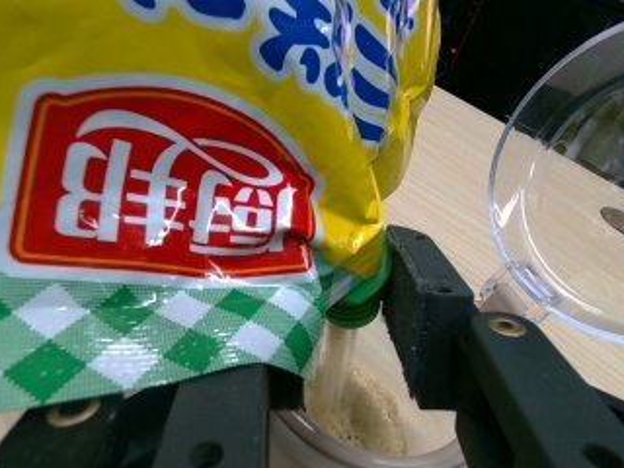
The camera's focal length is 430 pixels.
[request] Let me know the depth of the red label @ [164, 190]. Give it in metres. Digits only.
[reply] 0.067
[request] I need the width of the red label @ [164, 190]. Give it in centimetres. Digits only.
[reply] 2.8
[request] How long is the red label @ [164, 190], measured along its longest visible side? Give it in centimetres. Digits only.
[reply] 4.5
